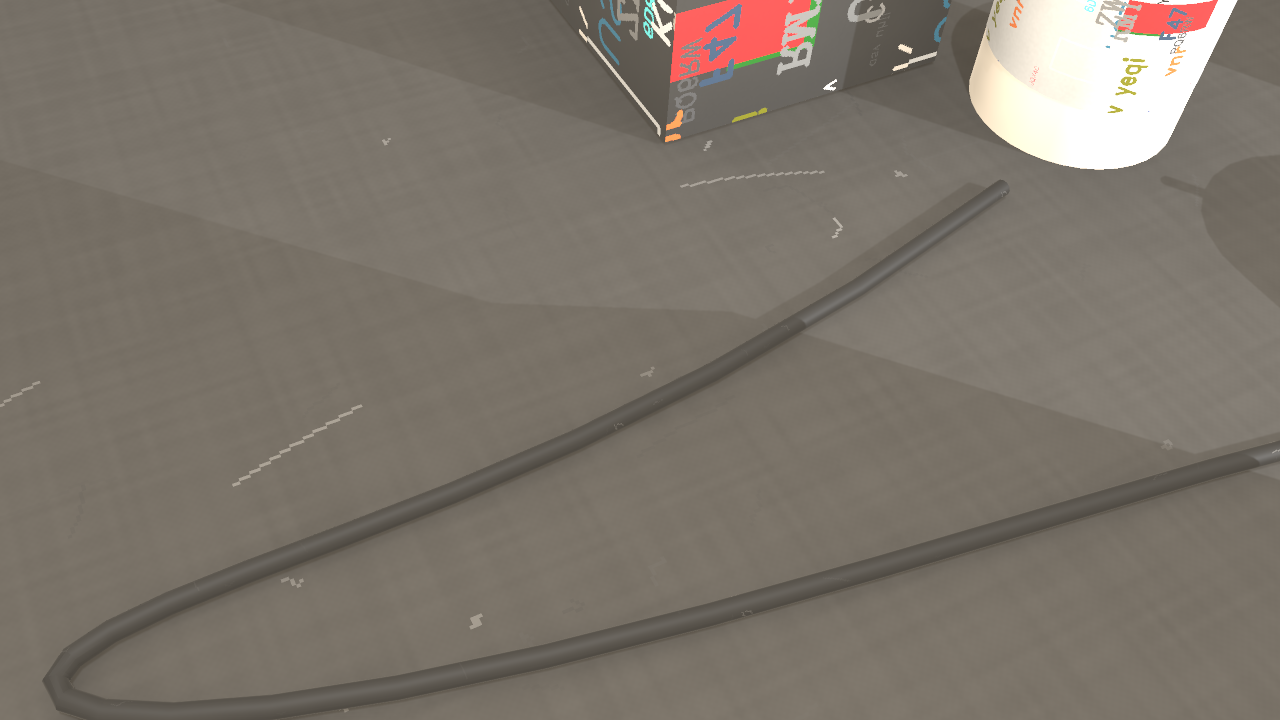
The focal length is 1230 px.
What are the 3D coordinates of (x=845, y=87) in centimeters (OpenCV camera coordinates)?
(4.6, -6.1, 27.5)

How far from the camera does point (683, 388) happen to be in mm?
214

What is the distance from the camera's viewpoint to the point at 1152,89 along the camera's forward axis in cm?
24.7

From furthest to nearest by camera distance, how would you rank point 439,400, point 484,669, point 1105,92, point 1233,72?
point 1233,72, point 1105,92, point 439,400, point 484,669

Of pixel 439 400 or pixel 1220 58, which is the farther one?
pixel 1220 58

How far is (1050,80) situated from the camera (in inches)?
9.89

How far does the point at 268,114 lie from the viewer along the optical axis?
0.261m

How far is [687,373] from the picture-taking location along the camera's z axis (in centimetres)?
21.7

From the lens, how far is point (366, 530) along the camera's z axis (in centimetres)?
19.3

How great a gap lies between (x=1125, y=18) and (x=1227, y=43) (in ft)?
0.257

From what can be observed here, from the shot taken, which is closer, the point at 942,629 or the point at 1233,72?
the point at 942,629

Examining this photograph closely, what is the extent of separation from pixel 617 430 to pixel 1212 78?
17.5 cm

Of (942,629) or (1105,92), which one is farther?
(1105,92)

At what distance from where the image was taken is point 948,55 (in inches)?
11.29

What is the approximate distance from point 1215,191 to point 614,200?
127mm

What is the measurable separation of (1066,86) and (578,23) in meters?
0.107

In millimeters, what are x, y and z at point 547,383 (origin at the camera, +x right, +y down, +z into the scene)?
(-16, 4, 218)

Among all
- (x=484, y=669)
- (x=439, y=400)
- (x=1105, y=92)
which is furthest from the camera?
(x=1105, y=92)

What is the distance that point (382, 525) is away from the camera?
194 mm

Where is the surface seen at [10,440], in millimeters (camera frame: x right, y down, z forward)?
(-104, 13, 204)

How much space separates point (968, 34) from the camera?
0.293 m

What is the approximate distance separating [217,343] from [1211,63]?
0.760 feet

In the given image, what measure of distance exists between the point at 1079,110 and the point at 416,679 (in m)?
0.174
